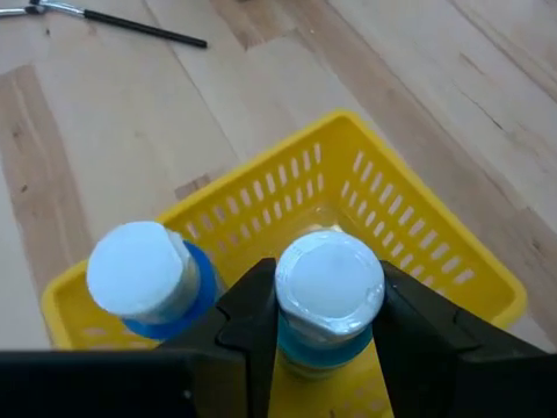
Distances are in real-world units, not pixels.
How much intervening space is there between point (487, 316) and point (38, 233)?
23.7cm

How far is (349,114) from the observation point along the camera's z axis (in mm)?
174

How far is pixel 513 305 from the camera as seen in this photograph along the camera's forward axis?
0.441 ft

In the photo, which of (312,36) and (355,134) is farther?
(312,36)

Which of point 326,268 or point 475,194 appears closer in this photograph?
point 326,268

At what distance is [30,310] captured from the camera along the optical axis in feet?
0.670

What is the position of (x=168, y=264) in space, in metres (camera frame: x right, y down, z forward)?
(-0.030, 0.015, 0.103)

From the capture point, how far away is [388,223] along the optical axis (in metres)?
0.183

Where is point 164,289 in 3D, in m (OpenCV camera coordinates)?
(-0.030, 0.021, 0.100)

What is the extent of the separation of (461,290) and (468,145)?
0.368ft

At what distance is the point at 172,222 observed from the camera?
15.9cm

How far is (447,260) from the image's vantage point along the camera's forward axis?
15.9 cm

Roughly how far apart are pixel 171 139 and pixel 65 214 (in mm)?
77

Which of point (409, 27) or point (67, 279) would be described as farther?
point (409, 27)

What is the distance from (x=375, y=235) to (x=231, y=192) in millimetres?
81

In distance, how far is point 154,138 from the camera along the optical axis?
0.246 meters

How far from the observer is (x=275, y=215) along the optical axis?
0.200m

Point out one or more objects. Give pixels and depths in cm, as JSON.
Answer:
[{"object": "white-capped blue paint bottle", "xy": [327, 290], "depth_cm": 8.6}]
